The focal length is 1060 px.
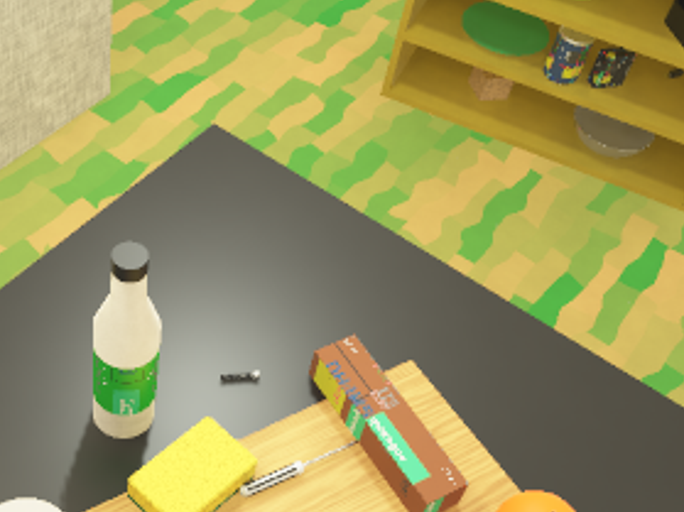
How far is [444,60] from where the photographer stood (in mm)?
2617

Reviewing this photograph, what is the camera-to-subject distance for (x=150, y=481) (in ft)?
3.052

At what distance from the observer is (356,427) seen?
103.1cm

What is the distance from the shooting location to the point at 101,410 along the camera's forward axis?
967 millimetres

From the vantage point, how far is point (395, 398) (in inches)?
40.70

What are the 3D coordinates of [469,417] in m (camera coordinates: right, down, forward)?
(0.128, 0.164, 1.084)

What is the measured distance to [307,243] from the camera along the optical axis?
1.205m

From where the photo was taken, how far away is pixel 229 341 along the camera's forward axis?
3.582 feet

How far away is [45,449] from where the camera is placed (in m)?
0.967

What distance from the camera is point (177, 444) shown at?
961 millimetres
